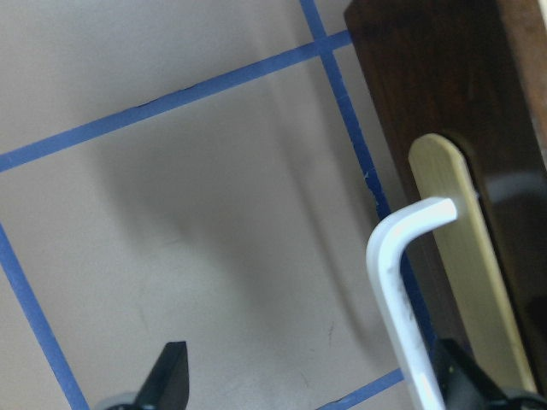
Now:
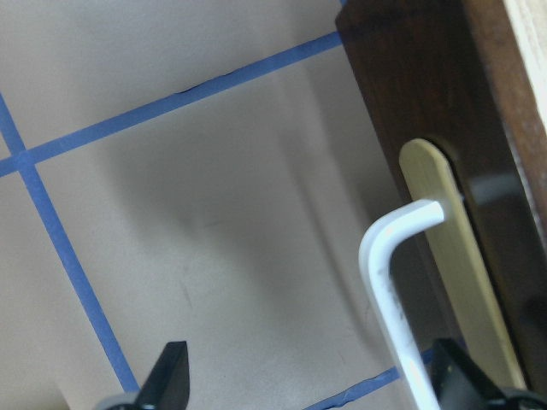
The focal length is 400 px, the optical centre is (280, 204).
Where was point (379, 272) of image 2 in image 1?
moved
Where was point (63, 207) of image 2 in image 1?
[12, 224]
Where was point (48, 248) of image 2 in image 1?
out of view
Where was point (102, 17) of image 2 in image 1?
[57, 28]
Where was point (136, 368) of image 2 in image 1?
[89, 393]
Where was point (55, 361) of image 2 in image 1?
[1, 387]
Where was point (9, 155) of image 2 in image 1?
out of view
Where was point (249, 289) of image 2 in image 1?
[210, 311]
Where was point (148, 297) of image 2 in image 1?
[102, 319]
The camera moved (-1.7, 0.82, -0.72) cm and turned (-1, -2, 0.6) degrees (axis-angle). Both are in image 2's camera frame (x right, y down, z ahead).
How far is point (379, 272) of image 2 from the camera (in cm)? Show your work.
Same point in image 1: it moved, so can't triangulate
Estimated depth ≈ 16.2 cm
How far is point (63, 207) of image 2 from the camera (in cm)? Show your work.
Same point in image 1: (12, 224)
Lens distortion: small
With the camera's turn undone = (12, 224) rotated by (1, 2, -0.6) degrees = (32, 219)
Shift in x = 32 - 63 = -31 px
Pixels from centre = 32 - 280 = -248 px
Depth = (focal length · move right - pixels from centre · move ahead) / shift = (400 · (-1.7) - (-248) · (-0.72)) / (-31) = (-680 - 178.56) / (-31) = -858.56 / (-31) = 27.7 cm
